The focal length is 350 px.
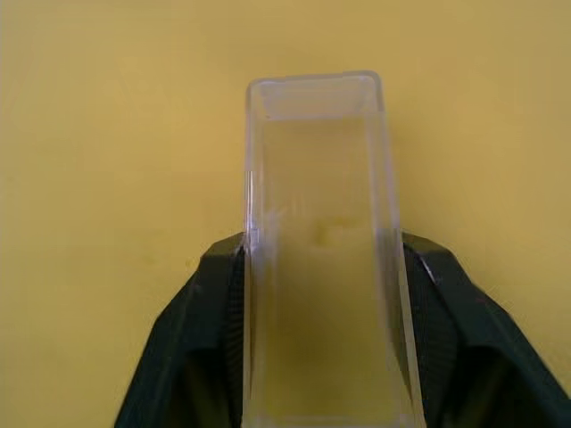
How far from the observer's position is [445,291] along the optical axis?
2.57 inches

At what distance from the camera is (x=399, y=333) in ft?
0.259

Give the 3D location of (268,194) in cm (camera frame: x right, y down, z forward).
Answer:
(-0.5, -0.5, 10.1)

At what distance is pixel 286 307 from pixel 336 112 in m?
0.057

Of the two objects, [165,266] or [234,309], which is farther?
[165,266]

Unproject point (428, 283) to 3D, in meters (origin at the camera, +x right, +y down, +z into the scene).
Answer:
(0.028, 0.014, 0.069)

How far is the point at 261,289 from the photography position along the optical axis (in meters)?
0.092

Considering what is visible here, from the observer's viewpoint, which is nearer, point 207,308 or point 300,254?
point 207,308

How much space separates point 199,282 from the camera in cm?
6.9

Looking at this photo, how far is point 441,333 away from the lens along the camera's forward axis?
6.3 cm

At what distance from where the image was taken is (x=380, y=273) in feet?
0.297

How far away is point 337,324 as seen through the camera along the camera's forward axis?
0.082m

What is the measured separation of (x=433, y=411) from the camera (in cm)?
6.6

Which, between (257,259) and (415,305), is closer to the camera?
(415,305)

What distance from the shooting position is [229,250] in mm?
79

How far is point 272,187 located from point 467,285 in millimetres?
56

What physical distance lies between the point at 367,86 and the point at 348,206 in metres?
0.034

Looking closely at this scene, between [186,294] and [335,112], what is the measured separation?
0.065 m

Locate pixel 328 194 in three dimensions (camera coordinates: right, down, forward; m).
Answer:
(0.012, -0.005, 0.099)

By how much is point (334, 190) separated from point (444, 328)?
0.048 meters

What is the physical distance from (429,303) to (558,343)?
0.047 metres
